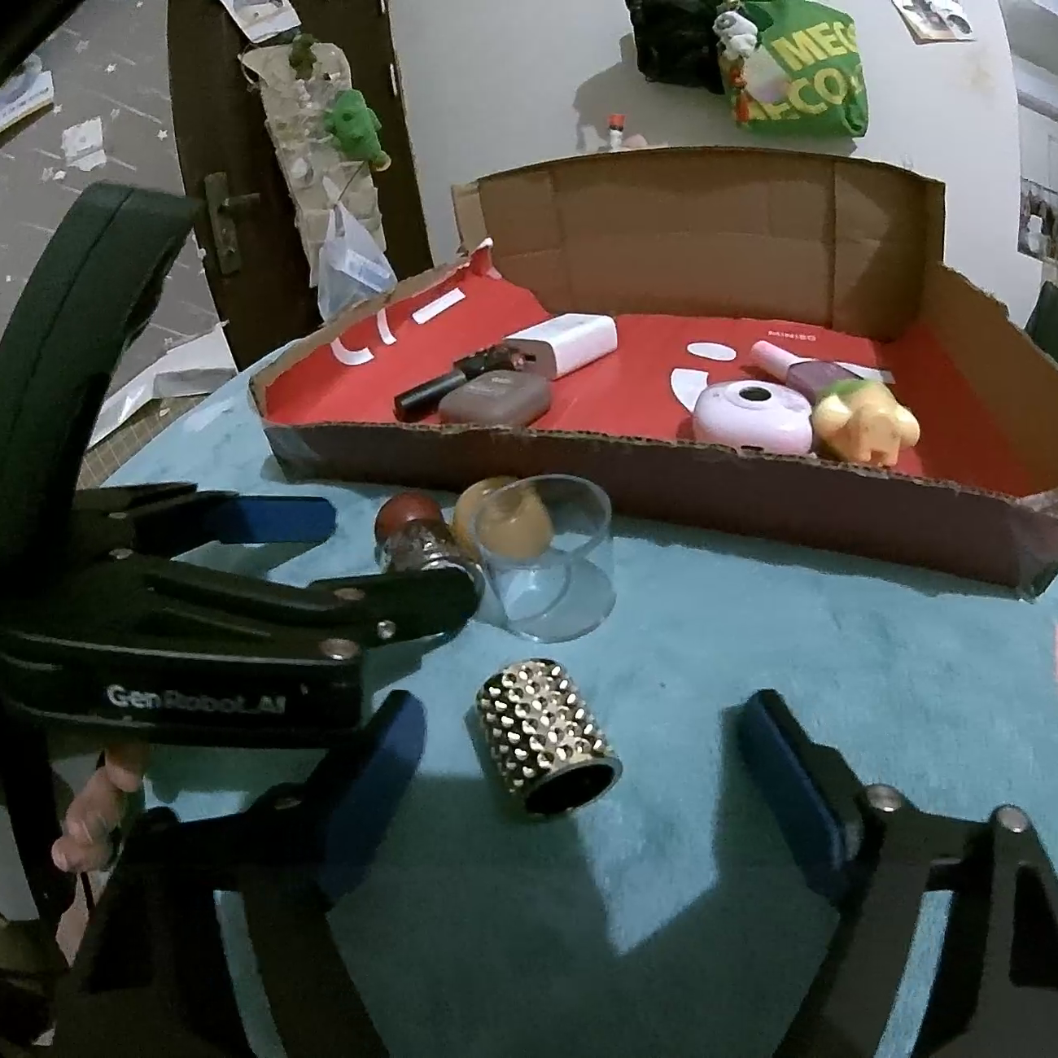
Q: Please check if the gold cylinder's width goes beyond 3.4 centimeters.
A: no
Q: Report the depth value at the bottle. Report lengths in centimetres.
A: 14.3 centimeters, roughly.
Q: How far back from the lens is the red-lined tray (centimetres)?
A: Roughly 14.6 centimeters from the viewpoint.
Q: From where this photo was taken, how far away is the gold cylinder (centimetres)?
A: 9.4 centimeters, roughly.
